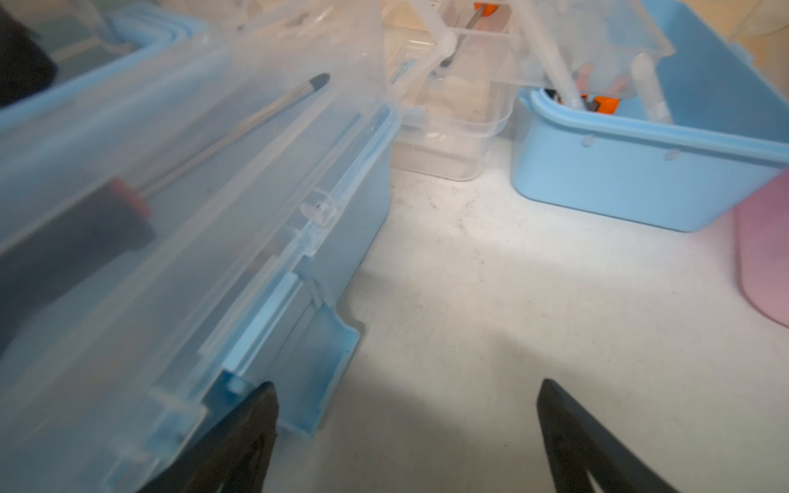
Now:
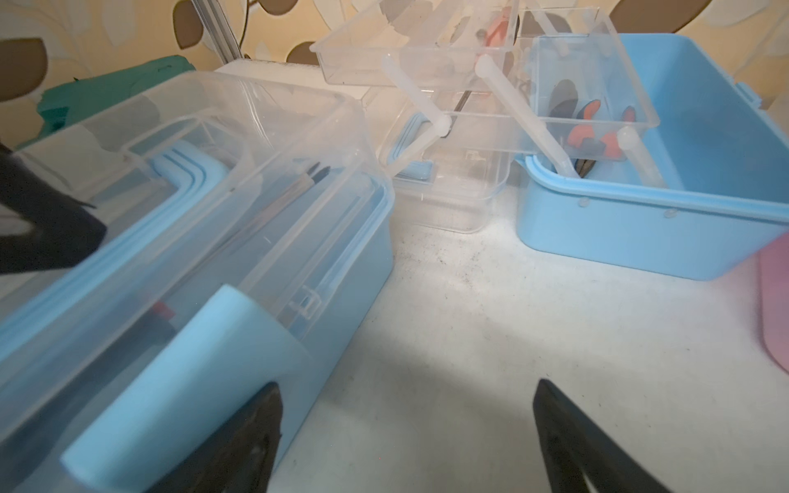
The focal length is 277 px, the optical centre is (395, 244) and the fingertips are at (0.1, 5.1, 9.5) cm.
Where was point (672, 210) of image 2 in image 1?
[675, 150]
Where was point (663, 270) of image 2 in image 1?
[651, 221]
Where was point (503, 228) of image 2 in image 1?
[497, 177]
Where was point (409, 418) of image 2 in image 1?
[402, 356]
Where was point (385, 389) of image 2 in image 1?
[377, 327]
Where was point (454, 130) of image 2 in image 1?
[458, 55]
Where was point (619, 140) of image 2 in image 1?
[633, 69]
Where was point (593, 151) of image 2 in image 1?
[603, 83]
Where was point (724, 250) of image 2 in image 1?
[715, 196]
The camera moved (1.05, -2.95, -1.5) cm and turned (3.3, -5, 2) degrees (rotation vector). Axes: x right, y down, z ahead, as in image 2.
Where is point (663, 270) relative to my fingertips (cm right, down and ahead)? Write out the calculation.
Match in image 1: (651, 221)
Lens distortion: small, but non-square pixels can throw off triangulation
Depth ≈ 20.1 cm
Right of the camera = (x - centre x) * depth / focal length = (663 - 395) * 20.1 / 277 = 19.4 cm
Down from the camera = (y - centre y) * depth / focal length = (270 - 244) * 20.1 / 277 = 1.9 cm
From the fingertips = (right, down, depth) - fingertips = (19.4, 1.9, 20.1) - (0.1, 5.1, 9.5) = (19.3, -3.2, 10.6) cm
Between the fingers? no
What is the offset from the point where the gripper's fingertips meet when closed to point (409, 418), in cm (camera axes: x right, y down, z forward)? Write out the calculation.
Match in image 1: (402, 356)
Lens distortion: small, but non-square pixels can throw off triangulation
Depth ≈ 16.2 cm
Right of the camera ≈ 0.8 cm
Down from the camera ≈ 9.6 cm
From the fingertips = (right, down, depth) - fingertips = (0.8, 9.6, 16.2) - (0.1, 5.1, 9.5) = (0.7, 4.5, 6.7) cm
Between the fingers? no
